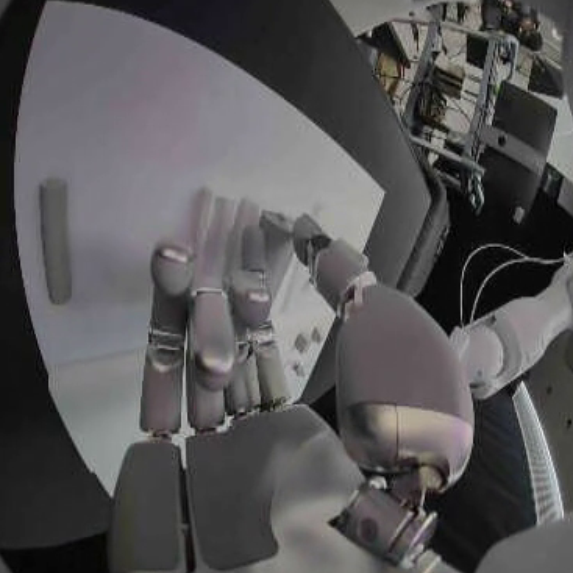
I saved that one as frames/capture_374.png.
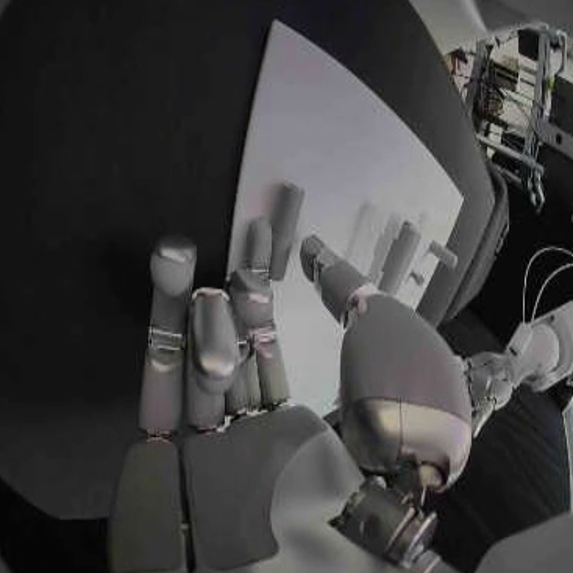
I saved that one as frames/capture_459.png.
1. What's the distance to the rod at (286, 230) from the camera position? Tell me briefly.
Roughly 120 millimeters.
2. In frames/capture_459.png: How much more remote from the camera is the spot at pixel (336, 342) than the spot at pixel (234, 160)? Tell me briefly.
The spot at pixel (336, 342) is farther by 150 millimeters.
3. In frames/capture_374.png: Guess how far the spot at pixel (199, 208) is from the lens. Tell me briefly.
About 132 millimeters.
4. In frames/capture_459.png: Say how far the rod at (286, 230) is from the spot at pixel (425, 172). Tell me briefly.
About 195 millimeters apart.
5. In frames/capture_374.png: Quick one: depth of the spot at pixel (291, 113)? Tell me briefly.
Close to 143 millimeters.
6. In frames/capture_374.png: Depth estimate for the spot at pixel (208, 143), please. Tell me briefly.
Looks like 115 millimeters.
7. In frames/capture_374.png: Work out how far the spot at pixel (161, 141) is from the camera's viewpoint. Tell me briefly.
I'd say 96 millimeters.
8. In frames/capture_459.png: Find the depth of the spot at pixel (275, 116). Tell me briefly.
105 millimeters from the camera.
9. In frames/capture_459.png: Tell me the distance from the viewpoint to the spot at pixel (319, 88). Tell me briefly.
107 millimeters.
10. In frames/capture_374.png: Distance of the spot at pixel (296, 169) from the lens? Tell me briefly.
That's 171 millimeters.
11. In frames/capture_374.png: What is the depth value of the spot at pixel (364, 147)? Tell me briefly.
Around 229 millimeters.
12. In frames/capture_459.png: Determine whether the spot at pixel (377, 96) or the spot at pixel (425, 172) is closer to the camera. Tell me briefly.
Closer: the spot at pixel (377, 96)
